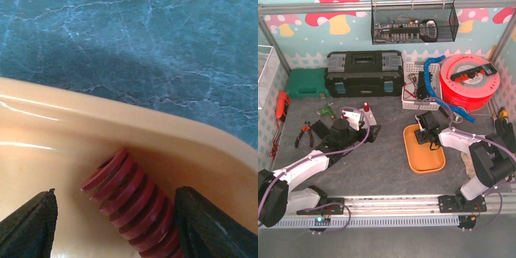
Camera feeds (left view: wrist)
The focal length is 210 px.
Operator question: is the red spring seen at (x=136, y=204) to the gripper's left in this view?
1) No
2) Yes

1)

